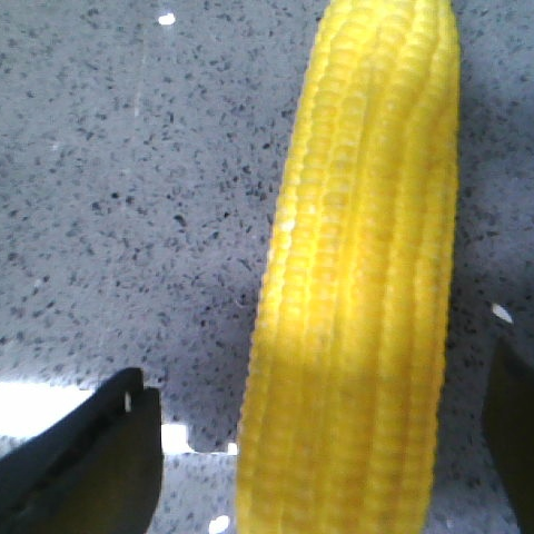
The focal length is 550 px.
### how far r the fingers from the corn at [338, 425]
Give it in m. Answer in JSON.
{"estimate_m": 0.015}

